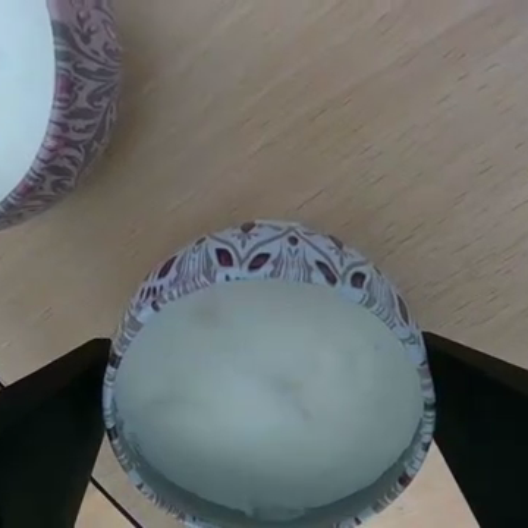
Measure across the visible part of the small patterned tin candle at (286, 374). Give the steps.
Actual span ≈ 5.8 cm
Edge pixels: (106, 374), (430, 374)
Span in pixels = 430 − 106 = 324 px
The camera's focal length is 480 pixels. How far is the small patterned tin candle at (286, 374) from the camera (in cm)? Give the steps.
Depth = focal length × actual span ÷ span in pixels = 480 × 5.8 ÷ 324 = 8.6 cm
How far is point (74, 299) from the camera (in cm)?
13.0
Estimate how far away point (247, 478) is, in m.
0.094
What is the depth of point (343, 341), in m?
0.082
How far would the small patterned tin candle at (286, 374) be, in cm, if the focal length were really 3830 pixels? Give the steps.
Depth = focal length × actual span ÷ span in pixels = 3830 × 5.8 ÷ 324 = 68.6 cm
